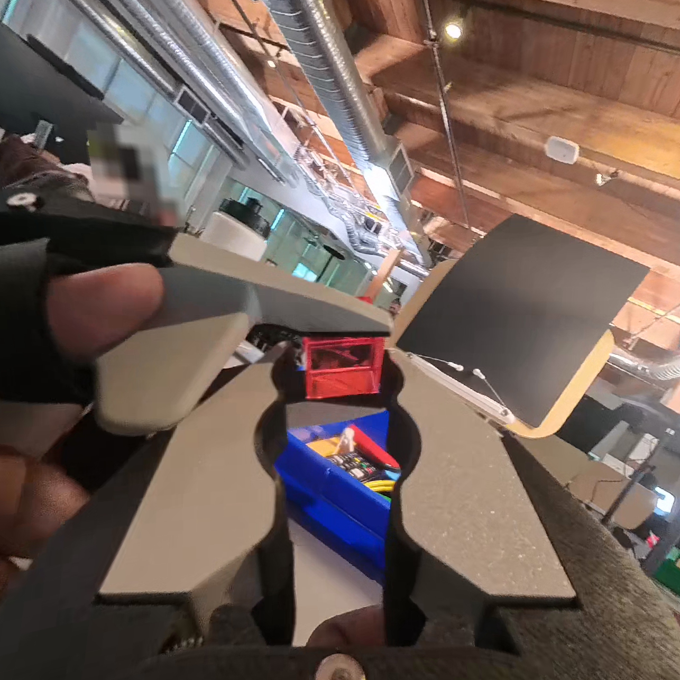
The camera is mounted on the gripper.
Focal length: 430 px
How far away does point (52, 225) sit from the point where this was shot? I'd estimate 0.114 m.
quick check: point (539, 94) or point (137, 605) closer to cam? The closer one is point (137, 605).
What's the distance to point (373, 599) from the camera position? 0.272 m or so.
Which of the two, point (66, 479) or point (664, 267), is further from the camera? Point (664, 267), by depth.
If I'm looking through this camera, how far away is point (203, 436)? Depth: 0.091 m.
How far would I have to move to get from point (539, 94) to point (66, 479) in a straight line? That's roughly 4.309 m.
